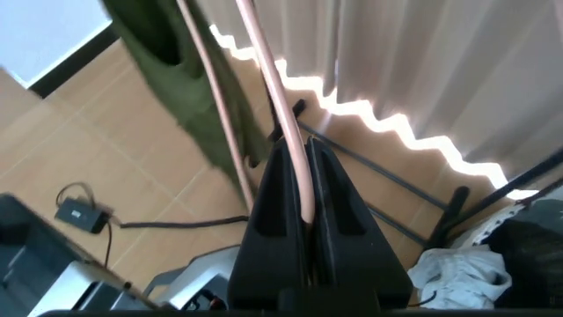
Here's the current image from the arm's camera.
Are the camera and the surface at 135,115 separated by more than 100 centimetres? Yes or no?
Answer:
yes
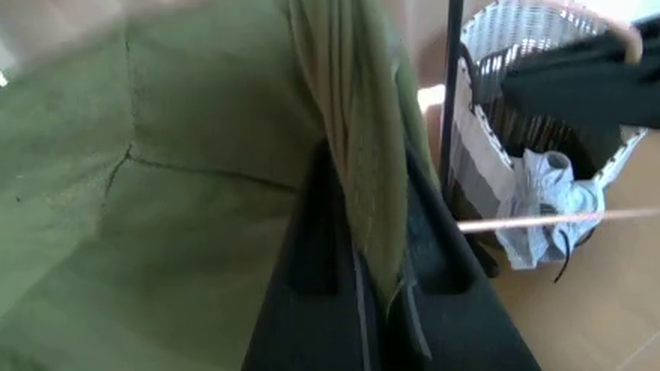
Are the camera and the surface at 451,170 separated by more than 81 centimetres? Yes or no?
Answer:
yes
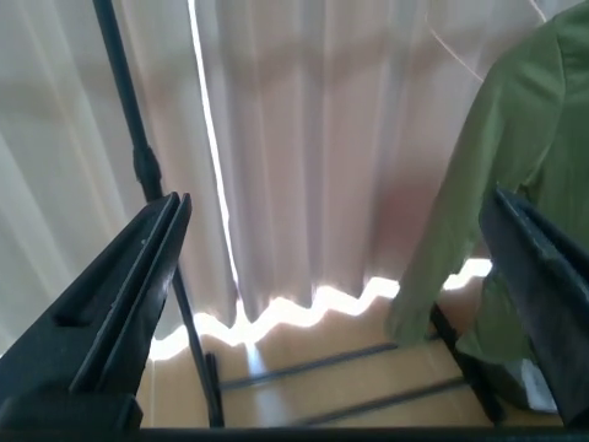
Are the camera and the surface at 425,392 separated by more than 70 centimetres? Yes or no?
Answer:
yes
